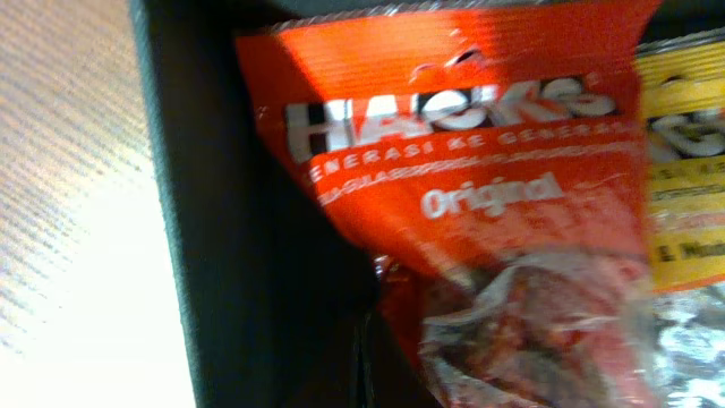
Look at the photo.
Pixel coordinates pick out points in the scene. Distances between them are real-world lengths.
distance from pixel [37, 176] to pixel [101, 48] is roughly 5.2 cm
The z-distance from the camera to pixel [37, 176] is 13.3 cm.
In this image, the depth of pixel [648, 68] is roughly 11.7 cm.
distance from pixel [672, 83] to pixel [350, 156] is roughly 10.6 cm
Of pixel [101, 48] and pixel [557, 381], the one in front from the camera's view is pixel [557, 381].
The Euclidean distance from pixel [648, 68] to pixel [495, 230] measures 7.4 cm.
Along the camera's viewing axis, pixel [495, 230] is 10.8 cm out.
